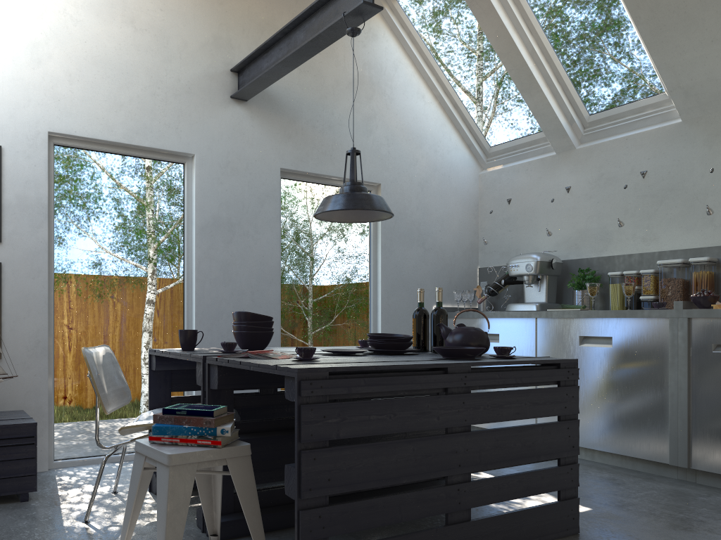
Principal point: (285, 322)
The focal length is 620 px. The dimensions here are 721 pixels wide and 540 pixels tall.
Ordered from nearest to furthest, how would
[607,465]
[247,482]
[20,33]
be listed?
[247,482] < [20,33] < [607,465]

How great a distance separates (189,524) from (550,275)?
3523 mm

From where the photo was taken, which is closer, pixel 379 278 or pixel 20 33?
pixel 20 33

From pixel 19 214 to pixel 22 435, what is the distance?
55.1 inches

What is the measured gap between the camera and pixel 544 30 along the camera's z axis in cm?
453

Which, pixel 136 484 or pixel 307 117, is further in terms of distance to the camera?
pixel 307 117

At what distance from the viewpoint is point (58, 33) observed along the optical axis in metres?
3.88

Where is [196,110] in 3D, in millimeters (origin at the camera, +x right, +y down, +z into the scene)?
(-608, -1502, 4349)

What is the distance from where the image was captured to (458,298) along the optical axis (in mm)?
5325

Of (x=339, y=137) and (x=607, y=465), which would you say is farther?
(x=339, y=137)

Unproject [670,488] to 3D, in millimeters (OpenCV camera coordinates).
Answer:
(2245, 969, 3595)

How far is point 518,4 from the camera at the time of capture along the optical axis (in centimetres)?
447

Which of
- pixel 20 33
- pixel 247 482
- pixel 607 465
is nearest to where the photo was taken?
pixel 247 482

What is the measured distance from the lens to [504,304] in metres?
5.51

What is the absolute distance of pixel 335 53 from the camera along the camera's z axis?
4953 millimetres

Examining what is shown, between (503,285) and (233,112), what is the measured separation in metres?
2.60

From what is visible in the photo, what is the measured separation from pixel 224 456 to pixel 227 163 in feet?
9.21

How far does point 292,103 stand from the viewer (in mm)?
4749

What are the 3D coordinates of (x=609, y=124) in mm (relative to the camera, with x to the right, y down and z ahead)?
(2497, -1516, 4701)

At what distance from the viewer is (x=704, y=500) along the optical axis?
335 cm

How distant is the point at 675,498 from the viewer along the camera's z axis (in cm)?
338

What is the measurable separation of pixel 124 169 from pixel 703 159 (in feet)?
12.7

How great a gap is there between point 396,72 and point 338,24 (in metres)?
2.10
